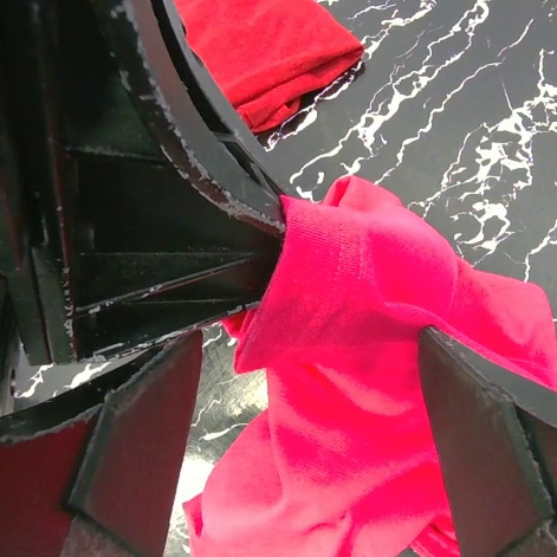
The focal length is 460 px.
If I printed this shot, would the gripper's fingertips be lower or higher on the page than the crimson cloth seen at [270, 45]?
In the shot, the gripper's fingertips appear lower than the crimson cloth seen at [270, 45].
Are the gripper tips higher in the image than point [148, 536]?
Yes.
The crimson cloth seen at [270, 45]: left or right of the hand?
Left, no doubt.
